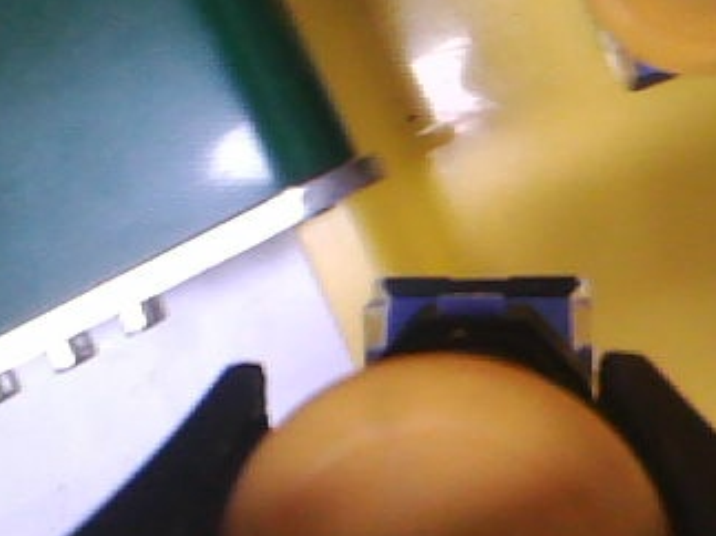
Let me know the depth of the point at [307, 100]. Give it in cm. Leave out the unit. 17.5
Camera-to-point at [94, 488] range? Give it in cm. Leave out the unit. 26.0
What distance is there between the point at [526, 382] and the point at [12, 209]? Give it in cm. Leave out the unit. 11.7
